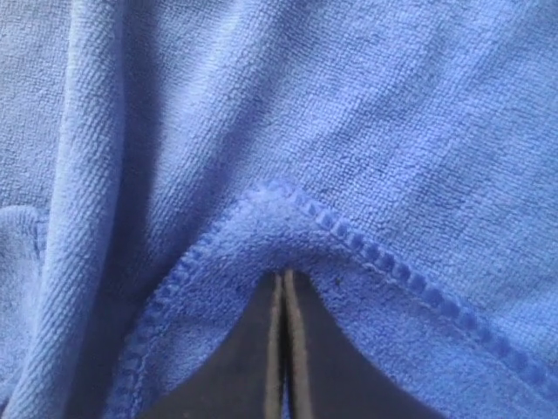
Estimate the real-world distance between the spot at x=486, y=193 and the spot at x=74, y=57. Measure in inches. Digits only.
4.4
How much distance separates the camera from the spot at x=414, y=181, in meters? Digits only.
0.116
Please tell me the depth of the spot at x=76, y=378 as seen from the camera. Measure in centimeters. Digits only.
11.1
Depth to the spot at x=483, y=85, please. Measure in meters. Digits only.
0.114
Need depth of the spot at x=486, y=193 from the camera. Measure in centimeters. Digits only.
11.3
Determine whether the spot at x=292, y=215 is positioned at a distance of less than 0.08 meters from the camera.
No
